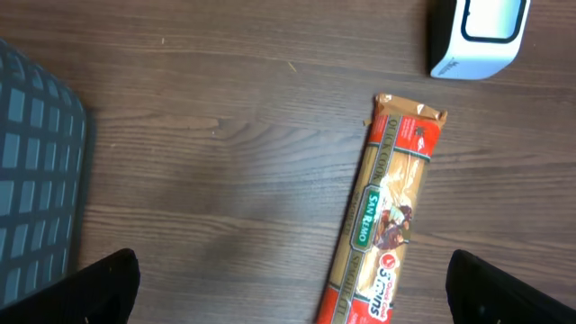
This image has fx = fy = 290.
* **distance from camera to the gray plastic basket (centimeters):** 26.9
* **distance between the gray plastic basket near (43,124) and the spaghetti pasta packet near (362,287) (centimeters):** 36.7
